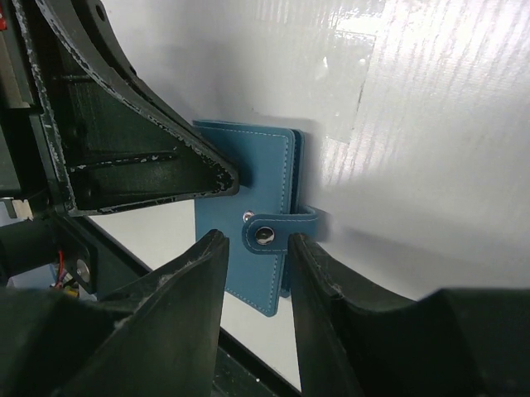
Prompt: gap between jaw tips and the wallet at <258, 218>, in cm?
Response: 1.3 cm.

